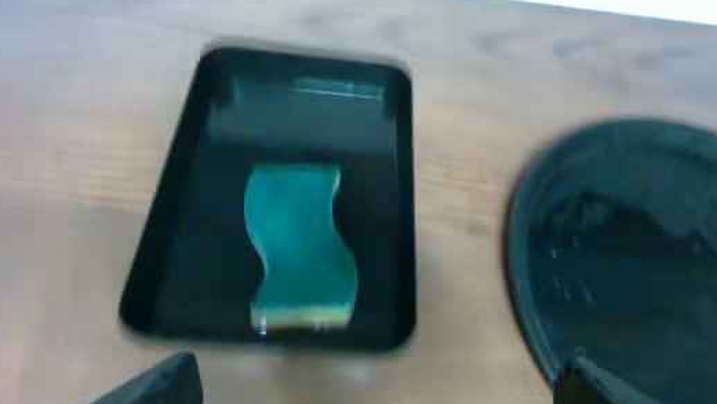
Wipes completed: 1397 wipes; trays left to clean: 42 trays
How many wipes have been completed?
1397 wipes have been completed.

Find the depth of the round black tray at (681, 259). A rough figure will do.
38 centimeters.

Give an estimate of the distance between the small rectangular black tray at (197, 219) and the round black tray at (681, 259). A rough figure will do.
41 centimeters.

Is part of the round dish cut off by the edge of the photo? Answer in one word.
Yes

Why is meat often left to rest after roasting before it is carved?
Resting helps the meat hold on to its juices when it is cut.

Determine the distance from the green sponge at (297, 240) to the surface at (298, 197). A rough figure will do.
4 centimeters.

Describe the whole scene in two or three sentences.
A black rectangular tray holding a wavy green sponge sits on a light wood-grain surface. To its right is a round, dark, shiny dish that is partly out of view. The image is blurry, and dark gripper tips show at the bottom edge.

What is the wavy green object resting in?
It is resting in a black tray with a rectangular shape.

